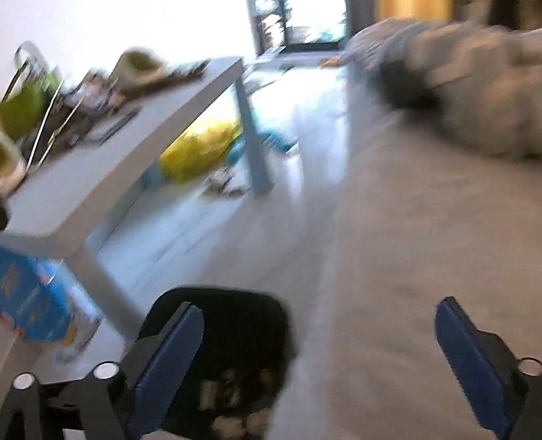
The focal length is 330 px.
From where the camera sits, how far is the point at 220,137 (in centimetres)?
126.5

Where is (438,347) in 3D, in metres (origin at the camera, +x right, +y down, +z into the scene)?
(0.104, 0.083, 0.177)

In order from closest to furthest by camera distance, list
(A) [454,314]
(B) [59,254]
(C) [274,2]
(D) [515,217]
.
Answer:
(A) [454,314]
(D) [515,217]
(B) [59,254]
(C) [274,2]

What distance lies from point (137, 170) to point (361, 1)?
1696 millimetres

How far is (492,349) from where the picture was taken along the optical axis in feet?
0.225

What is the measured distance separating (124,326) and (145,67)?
58.2 cm

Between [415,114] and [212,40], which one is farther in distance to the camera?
[212,40]

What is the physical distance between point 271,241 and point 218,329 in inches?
16.27

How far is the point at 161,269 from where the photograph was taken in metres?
0.910

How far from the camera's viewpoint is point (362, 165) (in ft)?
1.218

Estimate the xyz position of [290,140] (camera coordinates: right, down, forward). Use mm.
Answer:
(75, -331, 1321)

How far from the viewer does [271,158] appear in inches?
48.83

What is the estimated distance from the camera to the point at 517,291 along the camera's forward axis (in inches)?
7.43

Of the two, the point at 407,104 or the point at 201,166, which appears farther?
the point at 201,166

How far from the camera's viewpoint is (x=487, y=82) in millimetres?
268

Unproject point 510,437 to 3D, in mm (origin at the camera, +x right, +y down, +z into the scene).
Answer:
(45, 45, 40)

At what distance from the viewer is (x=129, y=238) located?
104.1 centimetres

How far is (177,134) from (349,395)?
1.720 feet

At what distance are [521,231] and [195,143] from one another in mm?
1125

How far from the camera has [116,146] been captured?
49.5 cm

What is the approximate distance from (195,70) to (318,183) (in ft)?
1.819

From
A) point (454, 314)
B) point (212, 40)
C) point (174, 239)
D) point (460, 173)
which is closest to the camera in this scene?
point (454, 314)
